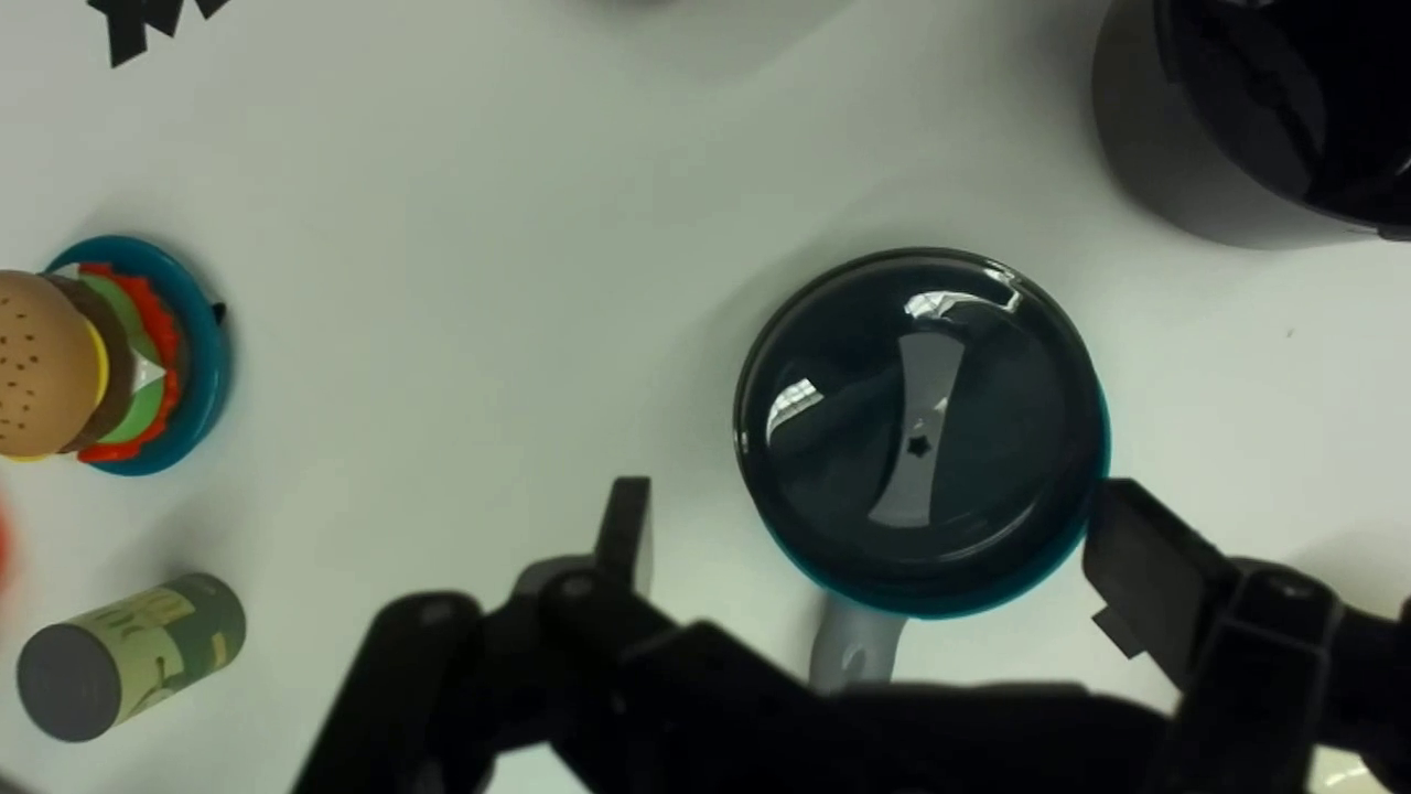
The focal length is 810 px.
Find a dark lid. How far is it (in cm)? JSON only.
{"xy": [923, 426], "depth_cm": 25.9}
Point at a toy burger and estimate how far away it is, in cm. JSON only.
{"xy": [115, 360], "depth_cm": 29.5}
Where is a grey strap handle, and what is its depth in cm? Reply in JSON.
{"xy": [860, 632], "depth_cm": 27.3}
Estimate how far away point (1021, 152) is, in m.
0.268
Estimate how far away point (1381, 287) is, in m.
0.253
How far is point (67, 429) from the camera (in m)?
0.284
